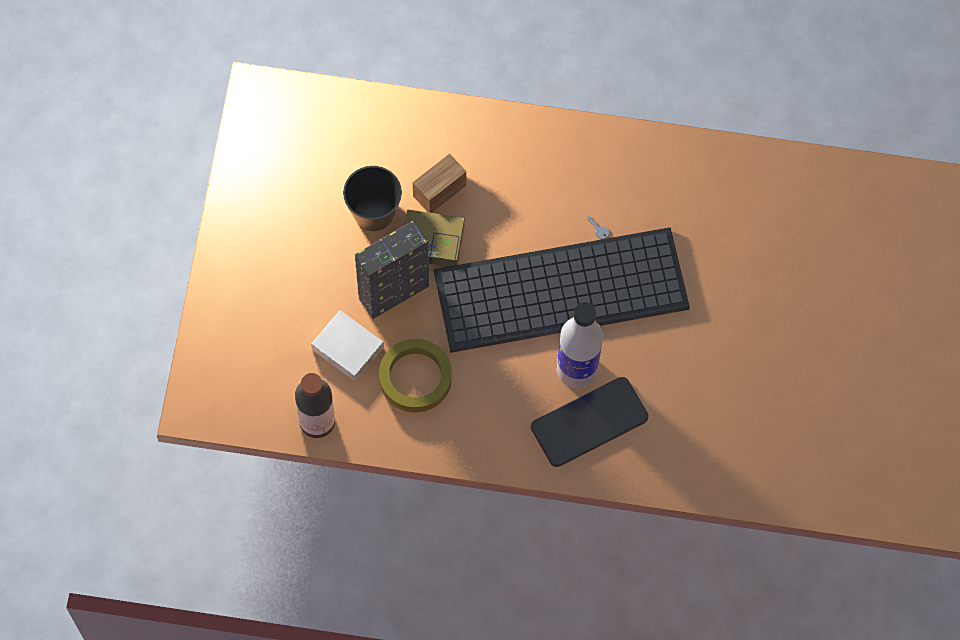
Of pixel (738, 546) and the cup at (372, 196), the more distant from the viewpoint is pixel (738, 546).
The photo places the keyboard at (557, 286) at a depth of 12.3 feet.
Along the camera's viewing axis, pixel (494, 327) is 12.3 feet out.
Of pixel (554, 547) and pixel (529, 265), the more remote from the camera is pixel (554, 547).
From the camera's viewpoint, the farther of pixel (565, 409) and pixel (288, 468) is pixel (288, 468).
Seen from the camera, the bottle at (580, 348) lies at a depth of 11.8 feet.
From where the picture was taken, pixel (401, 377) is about 12.2 feet away.
